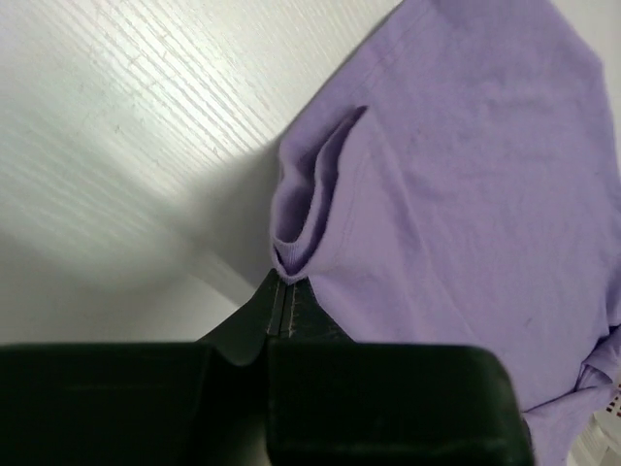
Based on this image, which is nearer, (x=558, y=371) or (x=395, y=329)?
(x=395, y=329)

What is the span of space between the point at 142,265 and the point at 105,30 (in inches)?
3.56

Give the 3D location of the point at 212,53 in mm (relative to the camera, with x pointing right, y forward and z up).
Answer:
(-37, 157, 76)

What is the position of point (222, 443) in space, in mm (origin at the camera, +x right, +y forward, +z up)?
(-10, 49, -27)

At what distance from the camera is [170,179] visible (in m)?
0.160

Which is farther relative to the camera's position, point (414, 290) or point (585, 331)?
point (585, 331)

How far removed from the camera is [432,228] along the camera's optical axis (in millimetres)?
255

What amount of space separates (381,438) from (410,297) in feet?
0.781

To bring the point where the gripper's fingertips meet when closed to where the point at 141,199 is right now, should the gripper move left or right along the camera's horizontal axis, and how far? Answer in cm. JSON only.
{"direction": "left", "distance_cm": 6.1}

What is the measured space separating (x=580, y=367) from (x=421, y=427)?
0.583m

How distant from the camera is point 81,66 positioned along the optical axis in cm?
13.4

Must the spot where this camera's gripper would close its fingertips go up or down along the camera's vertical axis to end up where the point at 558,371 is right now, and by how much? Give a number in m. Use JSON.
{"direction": "down", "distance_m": 0.141}

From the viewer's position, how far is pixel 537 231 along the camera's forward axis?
1.084ft

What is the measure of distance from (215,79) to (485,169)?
7.95 inches

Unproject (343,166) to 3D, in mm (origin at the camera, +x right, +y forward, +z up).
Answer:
(21, 192, 35)

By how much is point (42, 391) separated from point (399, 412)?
0.096 ft

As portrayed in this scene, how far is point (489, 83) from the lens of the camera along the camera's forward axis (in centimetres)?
24.9

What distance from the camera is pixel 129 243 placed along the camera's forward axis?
0.157m

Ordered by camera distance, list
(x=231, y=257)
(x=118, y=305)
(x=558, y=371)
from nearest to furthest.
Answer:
1. (x=118, y=305)
2. (x=231, y=257)
3. (x=558, y=371)

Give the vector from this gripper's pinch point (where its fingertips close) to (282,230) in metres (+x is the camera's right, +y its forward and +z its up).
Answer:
(-0.004, 0.035, 0.020)

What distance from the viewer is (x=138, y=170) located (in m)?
0.152

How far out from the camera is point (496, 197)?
0.287m

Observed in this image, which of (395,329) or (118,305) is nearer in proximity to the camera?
(118,305)

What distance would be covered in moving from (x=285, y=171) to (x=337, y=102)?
1.83 inches

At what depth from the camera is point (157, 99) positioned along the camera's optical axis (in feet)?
0.491

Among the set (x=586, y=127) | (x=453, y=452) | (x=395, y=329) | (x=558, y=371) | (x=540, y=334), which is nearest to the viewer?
(x=453, y=452)

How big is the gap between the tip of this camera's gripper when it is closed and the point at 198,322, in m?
0.061
